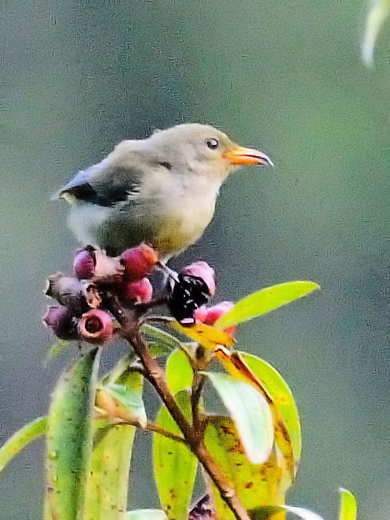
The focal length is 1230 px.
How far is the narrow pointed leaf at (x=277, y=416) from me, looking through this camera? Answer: About 0.388 metres from the camera.
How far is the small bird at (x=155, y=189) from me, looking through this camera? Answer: About 0.435 metres from the camera.
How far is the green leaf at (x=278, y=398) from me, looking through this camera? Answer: About 0.410 metres from the camera.
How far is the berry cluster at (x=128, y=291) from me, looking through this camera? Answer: About 0.368 metres from the camera.
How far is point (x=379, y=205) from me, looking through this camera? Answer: About 0.543 metres from the camera.
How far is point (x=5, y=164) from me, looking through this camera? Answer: About 0.526 metres from the camera.
